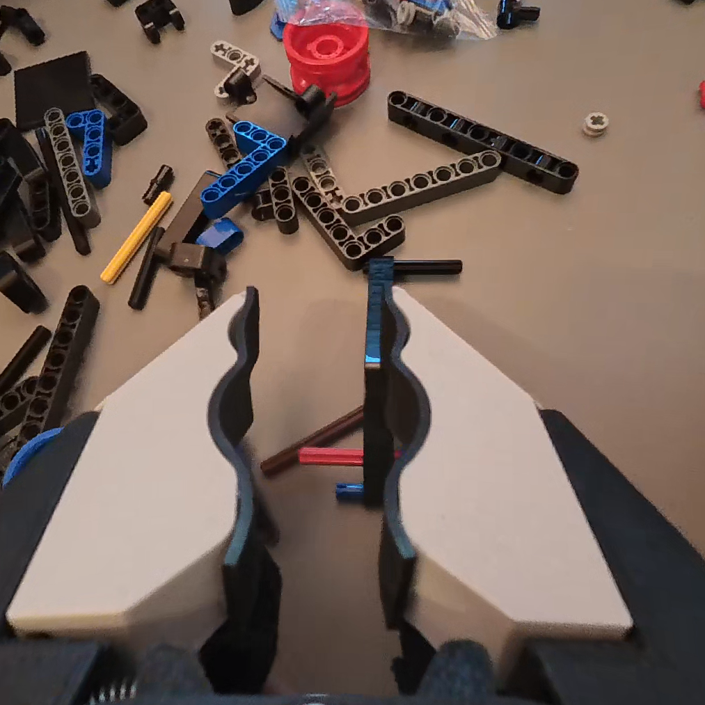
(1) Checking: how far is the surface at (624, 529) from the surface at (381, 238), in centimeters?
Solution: 12.8 cm
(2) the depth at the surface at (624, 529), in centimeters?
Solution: 7.5 cm
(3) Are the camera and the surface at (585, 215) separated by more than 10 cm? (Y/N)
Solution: Y
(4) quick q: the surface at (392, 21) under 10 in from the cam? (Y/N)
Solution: Y
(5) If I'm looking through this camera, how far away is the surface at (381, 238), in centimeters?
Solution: 18.5 cm
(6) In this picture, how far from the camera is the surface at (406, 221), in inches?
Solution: 7.6 in
